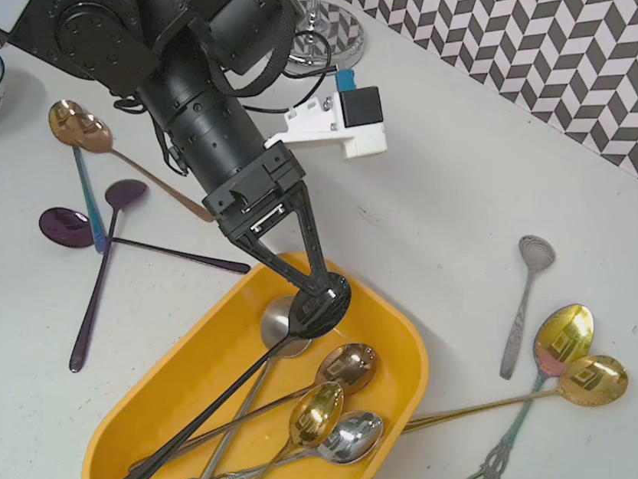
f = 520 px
(1) Range to the spot at pixel (433, 347), in m?
Solution: Roughly 0.487 metres from the viewpoint.
(2) Which is at a greater distance from the camera, the spot at pixel (590, 459) or the spot at pixel (606, 22)?
Solution: The spot at pixel (606, 22), by depth.
(3) Which is farther from the spot the photo was taken from, the spot at pixel (542, 100) or the spot at pixel (47, 141)?
Solution: The more distant is the spot at pixel (542, 100).
(4) How much distance separates the camera from the spot at pixel (197, 9), in m?
Solution: That's 0.320 metres.
(5) What depth does the camera see the spot at pixel (387, 340) at, in m?
Solution: It's 0.439 metres away.
(6) Based on this photo, what's the distance between the spot at pixel (542, 100) and the spot at pixel (606, 22), in m?
Solution: Roughly 0.112 metres in a straight line.
(7) Q: distance between the spot at pixel (590, 459) and the spot at pixel (387, 340), in m?
Solution: It comes to 0.192 metres.
(8) How far would I have to move to get from the spot at pixel (47, 141) to the spot at pixel (433, 347) in a straight line, in m?
Solution: ~0.467 metres
